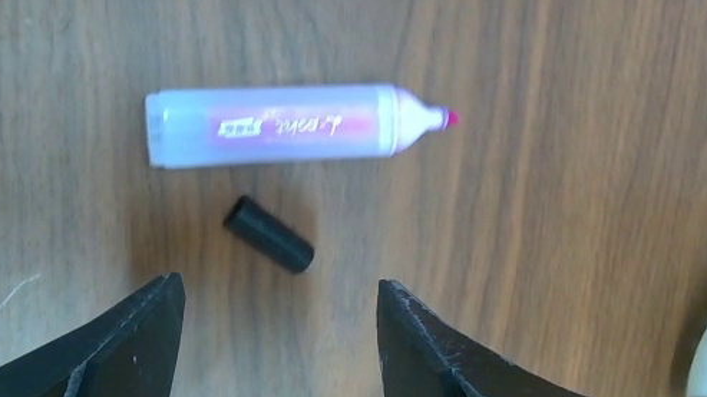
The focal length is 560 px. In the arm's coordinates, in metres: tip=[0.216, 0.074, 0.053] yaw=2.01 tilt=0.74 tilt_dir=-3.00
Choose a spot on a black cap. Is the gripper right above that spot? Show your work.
Black cap: pixel (248, 221)
Where the gripper would land: (248, 262)
Gap right in the image ~ -0.001 m
Gap up in the image ~ 0.015 m
Image right, in the arm's axes = (cos(yaw), sin(yaw)) = (cos(2.01), sin(2.01)) = (-0.425, 0.905)
Image up, in the arm's axes = (-sin(yaw), cos(yaw)) = (-0.905, -0.425)
Move = gap right * image right + gap up * image up = -0.001 * (-0.425, 0.905) + 0.015 * (-0.905, -0.425) = (-0.013, -0.007) m
Goal = tip + move = (0.216, 0.074) + (-0.013, -0.007) = (0.203, 0.067) m
Distance to move = sqrt((-0.013)**2 + (-0.007)**2) = 0.015 m
Lined up (within 0.02 m)? 0.015 < 0.02, so yes
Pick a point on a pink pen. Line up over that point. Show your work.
Pink pen: pixel (201, 128)
Where the gripper would land: (248, 262)
Gap right in the image ~ -0.015 m
Gap up in the image ~ 0.045 m
Image right, in the arm's axes = (cos(yaw), sin(yaw)) = (cos(2.01), sin(2.01)) = (-0.425, 0.905)
Image up, in the arm's axes = (-sin(yaw), cos(yaw)) = (-0.905, -0.425)
Move = gap right * image right + gap up * image up = -0.015 * (-0.425, 0.905) + 0.045 * (-0.905, -0.425) = (-0.034, -0.033) m
Goal = tip + move = (0.216, 0.074) + (-0.034, -0.033) = (0.182, 0.041) m
Distance to move = sqrt((-0.034)**2 + (-0.033)**2) = 0.047 m
Lined up before moving (within 0.02 m)? 0.047 >= 0.02, so no
